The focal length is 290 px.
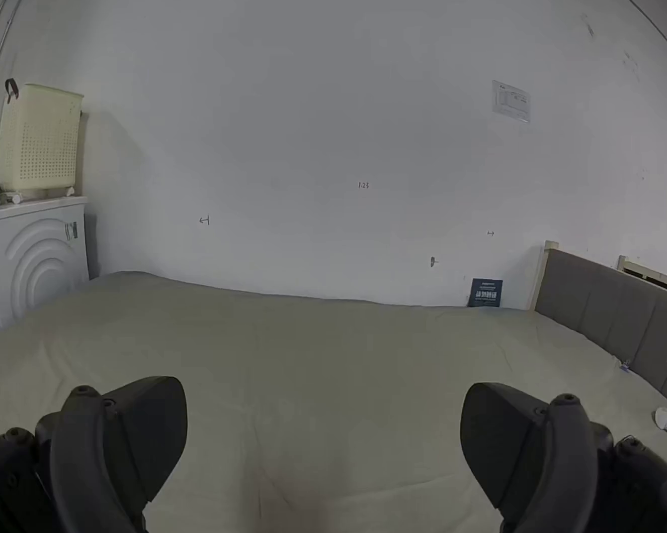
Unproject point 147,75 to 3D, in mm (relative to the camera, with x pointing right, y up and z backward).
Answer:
(-852, 874, -923)

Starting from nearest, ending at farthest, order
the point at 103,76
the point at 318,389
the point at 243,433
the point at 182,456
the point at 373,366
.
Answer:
the point at 182,456
the point at 243,433
the point at 318,389
the point at 373,366
the point at 103,76

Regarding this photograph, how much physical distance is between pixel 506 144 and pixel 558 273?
62.9cm

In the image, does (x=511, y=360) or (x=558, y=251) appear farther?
(x=558, y=251)

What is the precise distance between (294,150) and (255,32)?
1.909 ft

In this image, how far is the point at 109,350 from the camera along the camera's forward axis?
1.808 ft

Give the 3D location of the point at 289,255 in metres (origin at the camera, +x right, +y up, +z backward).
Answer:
(-0.179, 0.045, -1.165)

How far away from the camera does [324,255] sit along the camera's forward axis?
1.170 m

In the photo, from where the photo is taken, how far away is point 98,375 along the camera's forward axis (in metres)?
0.462

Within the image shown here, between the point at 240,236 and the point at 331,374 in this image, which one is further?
the point at 240,236

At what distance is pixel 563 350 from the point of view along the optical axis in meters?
0.756

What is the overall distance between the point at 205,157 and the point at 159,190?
261 mm

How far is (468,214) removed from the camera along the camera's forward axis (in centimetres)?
115.1

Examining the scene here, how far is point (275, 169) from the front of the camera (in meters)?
1.074

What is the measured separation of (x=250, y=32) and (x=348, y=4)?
0.445 meters

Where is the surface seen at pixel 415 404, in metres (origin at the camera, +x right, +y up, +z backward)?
(0.181, -0.304, -0.564)

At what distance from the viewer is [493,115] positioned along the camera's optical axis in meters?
1.037

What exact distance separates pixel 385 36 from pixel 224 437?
143.6 cm

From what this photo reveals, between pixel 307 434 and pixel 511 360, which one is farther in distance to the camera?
pixel 511 360

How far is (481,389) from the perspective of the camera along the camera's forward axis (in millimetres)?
89

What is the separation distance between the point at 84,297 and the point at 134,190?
21.66 inches

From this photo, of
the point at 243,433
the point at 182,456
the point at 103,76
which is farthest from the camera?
the point at 103,76

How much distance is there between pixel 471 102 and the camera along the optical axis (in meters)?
1.022
